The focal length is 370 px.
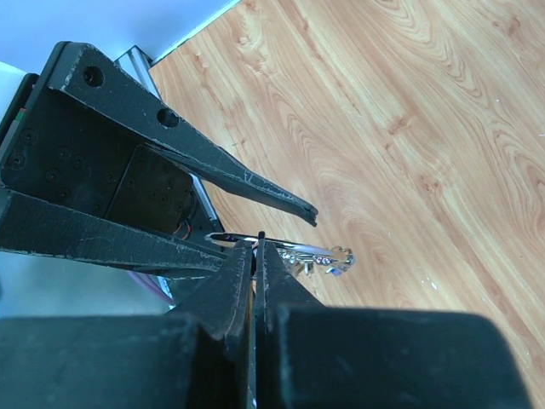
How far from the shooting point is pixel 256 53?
0.570m

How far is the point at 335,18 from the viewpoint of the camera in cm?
54.1

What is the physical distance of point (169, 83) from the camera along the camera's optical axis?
2.000 feet

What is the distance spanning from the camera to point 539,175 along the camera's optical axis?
44.1 cm

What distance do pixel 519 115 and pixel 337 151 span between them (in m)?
0.220

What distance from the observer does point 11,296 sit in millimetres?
640

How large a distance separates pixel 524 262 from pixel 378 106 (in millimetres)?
258

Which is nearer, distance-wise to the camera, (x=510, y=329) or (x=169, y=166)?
(x=169, y=166)

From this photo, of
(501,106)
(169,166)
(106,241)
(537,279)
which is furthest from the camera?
(501,106)

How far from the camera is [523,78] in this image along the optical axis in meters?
0.460

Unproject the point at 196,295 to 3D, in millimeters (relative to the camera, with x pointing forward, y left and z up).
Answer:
(87, 18, -22)

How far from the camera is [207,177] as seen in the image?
170 mm

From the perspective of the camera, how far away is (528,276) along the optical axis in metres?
0.431

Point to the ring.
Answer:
[281, 242]

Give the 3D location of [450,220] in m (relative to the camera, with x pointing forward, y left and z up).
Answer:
(0.461, -0.220, -0.019)

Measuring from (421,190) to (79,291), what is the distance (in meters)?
0.555

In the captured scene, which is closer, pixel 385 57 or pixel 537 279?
pixel 537 279

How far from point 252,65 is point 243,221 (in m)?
0.245
